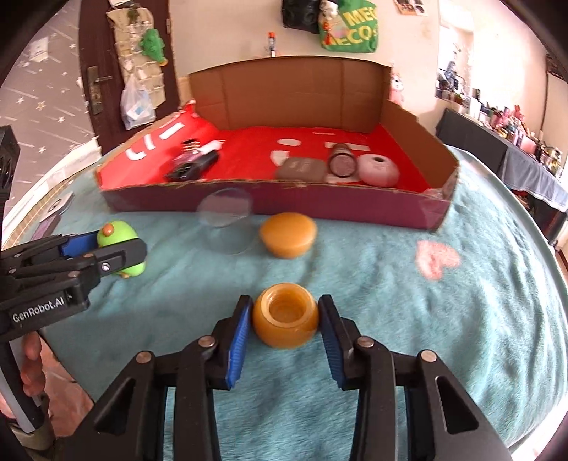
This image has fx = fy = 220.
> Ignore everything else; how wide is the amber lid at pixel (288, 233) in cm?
Around 3.9 centimeters.
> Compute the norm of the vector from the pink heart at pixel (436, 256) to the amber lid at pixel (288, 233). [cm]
Around 12.2 centimeters.
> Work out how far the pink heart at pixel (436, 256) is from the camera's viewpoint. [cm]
Around 14.6 centimeters.
